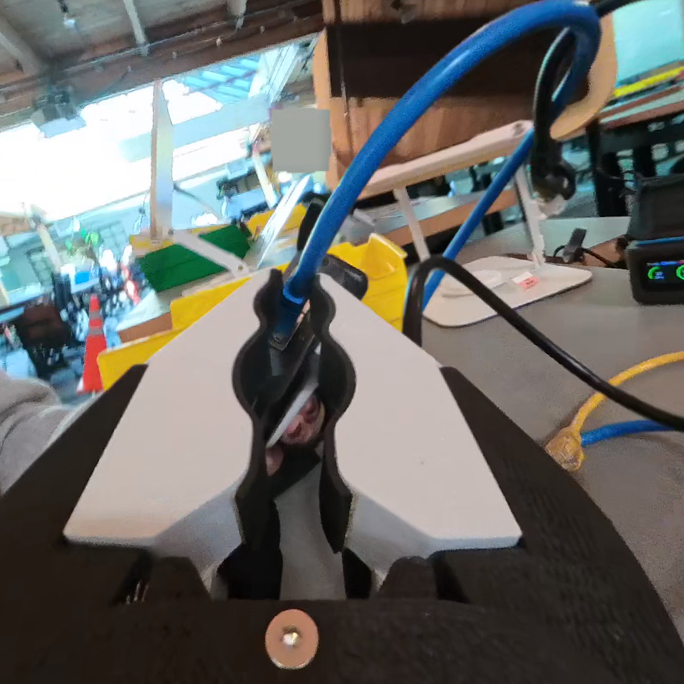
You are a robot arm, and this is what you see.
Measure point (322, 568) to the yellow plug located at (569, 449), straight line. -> 5.3 inches
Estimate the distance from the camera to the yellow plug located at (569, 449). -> 9.4 inches
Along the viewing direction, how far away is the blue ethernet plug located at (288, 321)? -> 5.7 inches
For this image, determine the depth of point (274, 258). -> 38.2 inches
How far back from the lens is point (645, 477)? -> 9.3 inches
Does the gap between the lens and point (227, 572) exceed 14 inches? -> no
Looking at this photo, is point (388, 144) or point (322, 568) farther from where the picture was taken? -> point (322, 568)
